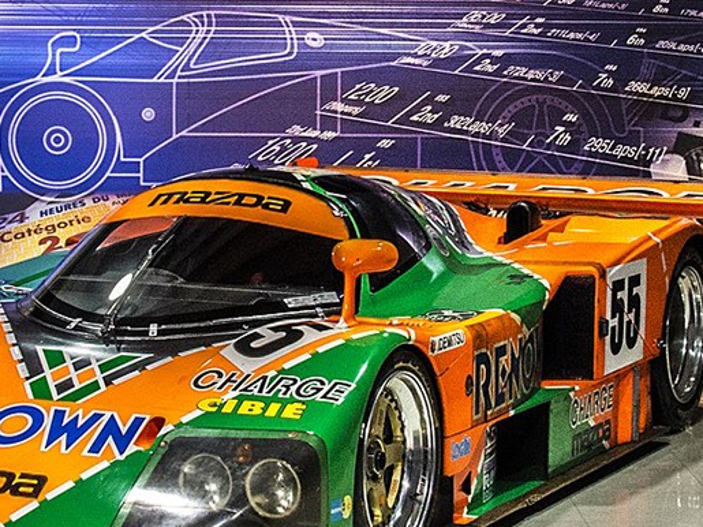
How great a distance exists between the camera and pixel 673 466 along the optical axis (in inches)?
336

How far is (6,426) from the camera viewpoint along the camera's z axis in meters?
6.26

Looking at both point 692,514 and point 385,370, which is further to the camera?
point 692,514

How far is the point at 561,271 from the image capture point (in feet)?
26.5

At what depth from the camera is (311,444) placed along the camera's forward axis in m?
6.04

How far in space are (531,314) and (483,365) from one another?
55cm

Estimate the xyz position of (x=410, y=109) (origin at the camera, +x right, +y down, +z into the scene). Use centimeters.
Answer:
(34, -90, 1206)

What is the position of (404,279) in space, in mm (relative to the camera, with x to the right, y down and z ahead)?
(196, 58, 7551)

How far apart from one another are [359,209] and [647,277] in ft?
5.32

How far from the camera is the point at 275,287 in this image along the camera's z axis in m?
7.19

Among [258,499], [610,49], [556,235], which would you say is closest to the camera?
[258,499]

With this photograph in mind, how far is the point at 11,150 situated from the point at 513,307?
5281mm

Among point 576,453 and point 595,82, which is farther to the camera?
point 595,82

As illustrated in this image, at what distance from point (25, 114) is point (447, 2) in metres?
2.54

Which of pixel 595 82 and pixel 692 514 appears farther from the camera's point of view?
pixel 595 82

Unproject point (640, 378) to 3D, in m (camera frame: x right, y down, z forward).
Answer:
(1.23, 0.49, 8.66)

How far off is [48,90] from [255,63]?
1.22 m

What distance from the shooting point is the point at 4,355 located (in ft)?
21.9

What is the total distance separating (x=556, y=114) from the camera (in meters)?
12.1

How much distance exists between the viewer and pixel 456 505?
278 inches

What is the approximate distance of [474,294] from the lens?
25.1 feet

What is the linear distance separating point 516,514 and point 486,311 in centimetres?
80

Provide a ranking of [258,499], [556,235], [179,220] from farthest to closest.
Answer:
1. [556,235]
2. [179,220]
3. [258,499]
